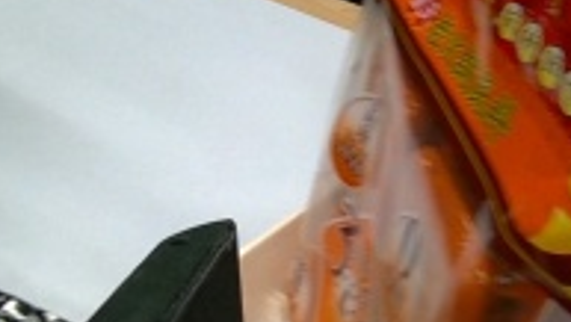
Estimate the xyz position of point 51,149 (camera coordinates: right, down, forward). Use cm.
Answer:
(-14.4, -0.6, 43.4)

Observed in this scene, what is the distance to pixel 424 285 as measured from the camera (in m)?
0.16

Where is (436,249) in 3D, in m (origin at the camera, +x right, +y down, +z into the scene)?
(0.038, 0.022, 0.156)

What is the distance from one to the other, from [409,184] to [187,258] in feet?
0.35

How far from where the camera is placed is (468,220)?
5.70 inches

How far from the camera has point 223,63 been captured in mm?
510

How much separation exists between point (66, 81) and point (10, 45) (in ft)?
0.25

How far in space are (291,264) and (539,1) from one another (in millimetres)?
194

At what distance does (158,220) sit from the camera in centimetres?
37.7

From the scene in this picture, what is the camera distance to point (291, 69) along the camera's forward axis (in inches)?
19.77

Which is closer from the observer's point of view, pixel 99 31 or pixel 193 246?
pixel 193 246

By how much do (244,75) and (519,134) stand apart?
0.38 metres

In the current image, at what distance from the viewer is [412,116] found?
19.0cm

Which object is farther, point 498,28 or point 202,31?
point 202,31

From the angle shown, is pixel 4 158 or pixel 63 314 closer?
pixel 63 314

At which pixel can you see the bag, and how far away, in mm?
[534,84], 132 mm

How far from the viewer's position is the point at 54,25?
56.7 cm

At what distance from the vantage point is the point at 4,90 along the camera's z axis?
0.49 metres
